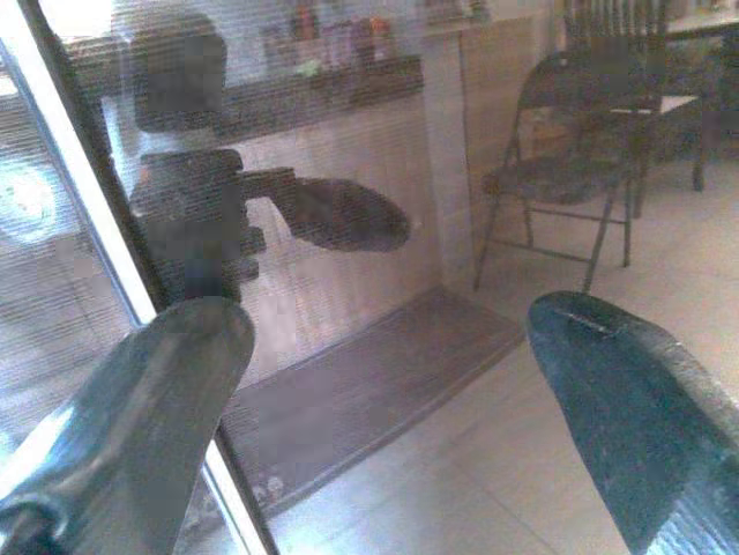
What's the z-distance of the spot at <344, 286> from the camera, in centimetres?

Roughly 10.2 centimetres.

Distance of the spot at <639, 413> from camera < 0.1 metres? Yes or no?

yes

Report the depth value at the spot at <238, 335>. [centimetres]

Close to 8.9 centimetres.

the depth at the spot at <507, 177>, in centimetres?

I'd estimate 12.3 centimetres.

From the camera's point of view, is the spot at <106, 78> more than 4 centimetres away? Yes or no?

yes

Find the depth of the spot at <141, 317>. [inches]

Around 3.8 inches.

